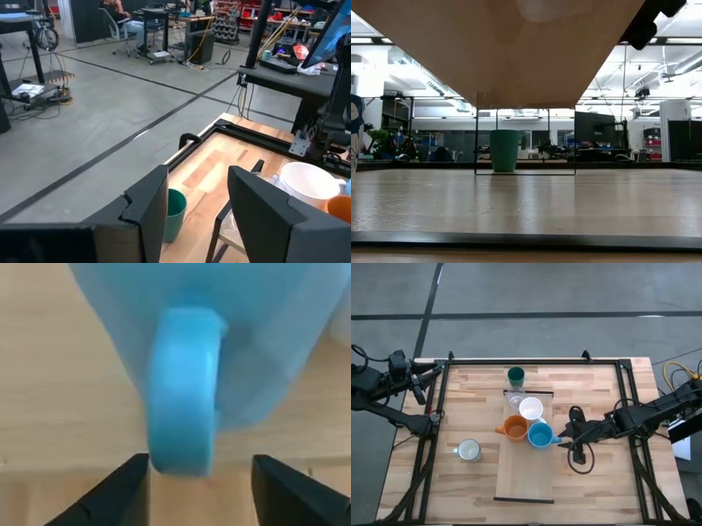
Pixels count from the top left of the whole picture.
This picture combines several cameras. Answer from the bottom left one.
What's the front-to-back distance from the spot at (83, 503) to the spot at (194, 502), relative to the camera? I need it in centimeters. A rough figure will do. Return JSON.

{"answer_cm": 22}

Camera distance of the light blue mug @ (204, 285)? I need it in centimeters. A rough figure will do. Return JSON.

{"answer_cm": 8}

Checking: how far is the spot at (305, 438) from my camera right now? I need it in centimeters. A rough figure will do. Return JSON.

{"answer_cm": 15}

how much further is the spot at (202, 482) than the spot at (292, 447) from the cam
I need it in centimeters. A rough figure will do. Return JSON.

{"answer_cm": 14}

